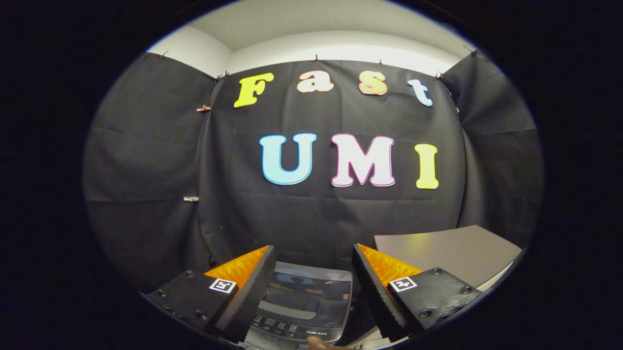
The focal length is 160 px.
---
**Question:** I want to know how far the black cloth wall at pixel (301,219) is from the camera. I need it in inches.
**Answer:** 32.5 inches

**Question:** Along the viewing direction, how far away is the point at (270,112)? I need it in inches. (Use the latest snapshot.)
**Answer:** 34.7 inches

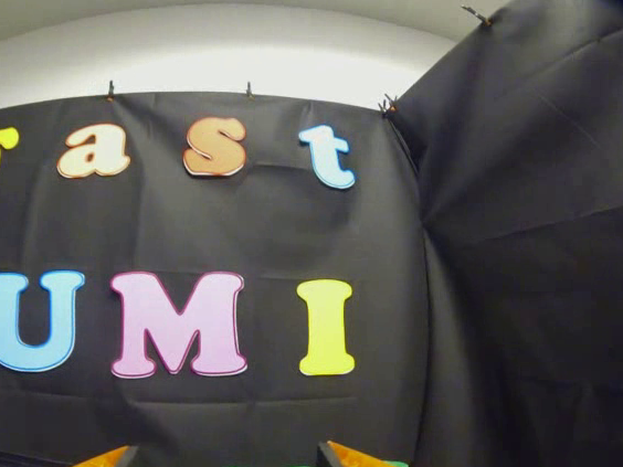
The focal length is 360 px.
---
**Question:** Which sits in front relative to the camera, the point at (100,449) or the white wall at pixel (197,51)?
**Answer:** The point at (100,449)

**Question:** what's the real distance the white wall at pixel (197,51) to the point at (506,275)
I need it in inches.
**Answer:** 73.1 inches

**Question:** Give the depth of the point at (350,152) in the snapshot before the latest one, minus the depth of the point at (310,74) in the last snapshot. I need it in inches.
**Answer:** -36.3 inches

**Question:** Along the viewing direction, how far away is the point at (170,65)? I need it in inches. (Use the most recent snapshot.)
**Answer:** 63.0 inches

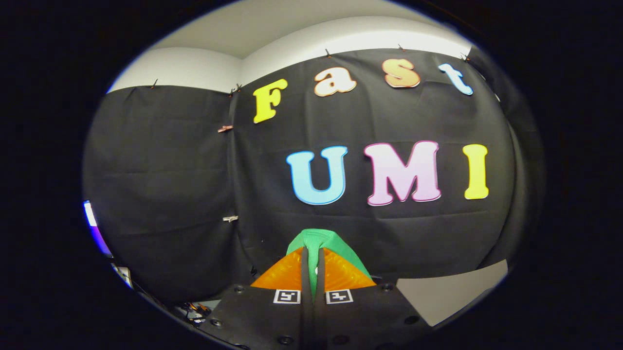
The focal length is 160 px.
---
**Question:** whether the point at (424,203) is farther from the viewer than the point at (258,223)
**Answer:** No

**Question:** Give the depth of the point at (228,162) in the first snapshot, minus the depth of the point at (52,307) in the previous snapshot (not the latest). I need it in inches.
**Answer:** 5.2 inches

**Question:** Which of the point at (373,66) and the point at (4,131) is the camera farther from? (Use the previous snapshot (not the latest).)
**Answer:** The point at (373,66)

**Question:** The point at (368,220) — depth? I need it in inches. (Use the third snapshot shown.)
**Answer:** 27.9 inches

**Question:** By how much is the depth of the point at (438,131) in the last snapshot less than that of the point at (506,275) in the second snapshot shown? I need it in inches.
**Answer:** 11.2 inches

